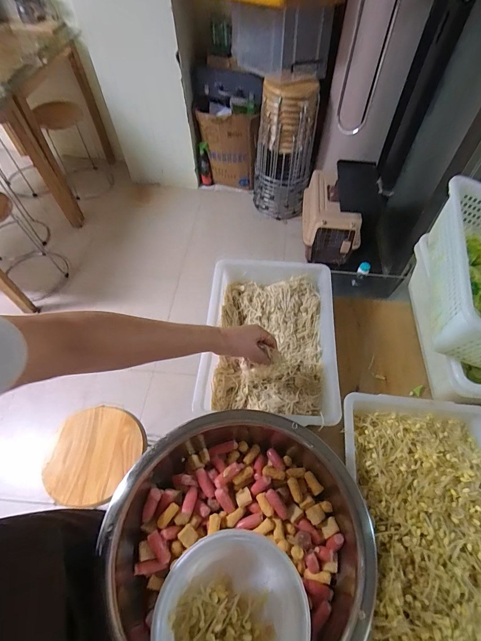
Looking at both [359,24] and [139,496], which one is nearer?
[139,496]

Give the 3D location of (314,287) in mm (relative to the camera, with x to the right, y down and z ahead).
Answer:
(189, -76, 782)

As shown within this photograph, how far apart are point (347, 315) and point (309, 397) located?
0.300 meters

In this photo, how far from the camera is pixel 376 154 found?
1.845 m

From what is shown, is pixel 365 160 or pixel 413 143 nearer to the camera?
pixel 413 143

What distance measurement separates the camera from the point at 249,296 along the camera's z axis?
78.6cm

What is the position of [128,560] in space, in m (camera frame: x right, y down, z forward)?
(-0.174, 0.381, 0.487)

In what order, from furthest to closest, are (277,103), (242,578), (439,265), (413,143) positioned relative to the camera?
(277,103) → (413,143) → (439,265) → (242,578)

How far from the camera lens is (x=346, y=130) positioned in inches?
76.85

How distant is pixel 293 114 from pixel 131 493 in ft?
7.579

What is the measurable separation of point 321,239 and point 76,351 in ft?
5.220

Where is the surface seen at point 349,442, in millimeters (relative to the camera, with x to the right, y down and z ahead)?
(193, 215, 524)

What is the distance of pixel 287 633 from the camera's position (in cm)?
32.7

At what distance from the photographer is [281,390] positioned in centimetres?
65.4

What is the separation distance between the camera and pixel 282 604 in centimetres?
35.2

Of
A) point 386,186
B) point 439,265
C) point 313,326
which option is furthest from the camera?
point 386,186

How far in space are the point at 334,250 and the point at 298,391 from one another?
131.6cm

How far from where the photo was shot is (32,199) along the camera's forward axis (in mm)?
2451

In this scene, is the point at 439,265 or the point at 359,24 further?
the point at 359,24

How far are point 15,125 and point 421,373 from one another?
2.308m

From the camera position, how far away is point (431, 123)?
1.445m

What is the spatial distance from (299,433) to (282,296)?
0.357 m

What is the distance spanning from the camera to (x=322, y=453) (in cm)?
50.1
